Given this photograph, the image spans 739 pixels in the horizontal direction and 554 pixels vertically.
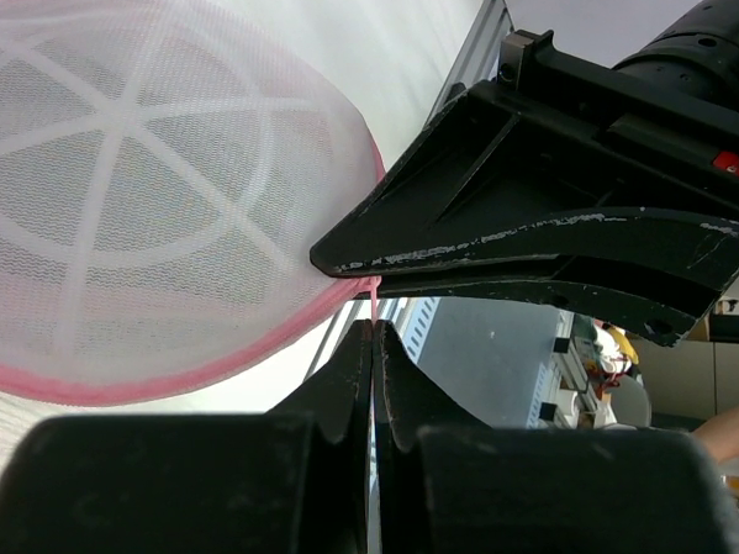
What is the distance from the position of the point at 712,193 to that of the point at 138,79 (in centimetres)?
17.4

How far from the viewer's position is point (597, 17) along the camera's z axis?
0.64 metres

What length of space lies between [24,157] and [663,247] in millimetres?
183

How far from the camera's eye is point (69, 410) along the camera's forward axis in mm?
236

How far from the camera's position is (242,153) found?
0.500 ft

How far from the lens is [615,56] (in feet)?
2.22

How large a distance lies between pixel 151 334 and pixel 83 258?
2.8cm

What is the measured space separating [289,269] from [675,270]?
0.11 m

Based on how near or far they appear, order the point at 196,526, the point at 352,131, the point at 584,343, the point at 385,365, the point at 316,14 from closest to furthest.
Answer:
1. the point at 196,526
2. the point at 385,365
3. the point at 352,131
4. the point at 316,14
5. the point at 584,343

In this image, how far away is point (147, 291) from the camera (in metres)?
0.13

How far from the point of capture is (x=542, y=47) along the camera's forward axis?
15.9 cm

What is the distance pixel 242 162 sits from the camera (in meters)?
0.15

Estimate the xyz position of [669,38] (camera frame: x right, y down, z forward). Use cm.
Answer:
(11.7, -9.3, 18.4)

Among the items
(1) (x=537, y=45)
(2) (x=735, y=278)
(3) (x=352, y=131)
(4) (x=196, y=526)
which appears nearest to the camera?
(4) (x=196, y=526)

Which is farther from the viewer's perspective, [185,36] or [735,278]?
[185,36]

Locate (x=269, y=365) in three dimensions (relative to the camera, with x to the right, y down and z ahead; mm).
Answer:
(-71, 63, 343)

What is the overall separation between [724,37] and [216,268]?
0.654ft

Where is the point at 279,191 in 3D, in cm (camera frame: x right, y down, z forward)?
(-2.9, -2.7, 15.3)

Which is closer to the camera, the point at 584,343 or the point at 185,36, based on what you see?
the point at 185,36

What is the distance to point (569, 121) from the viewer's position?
149 mm

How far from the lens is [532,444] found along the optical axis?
3.3 centimetres

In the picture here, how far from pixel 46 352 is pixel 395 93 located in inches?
16.08
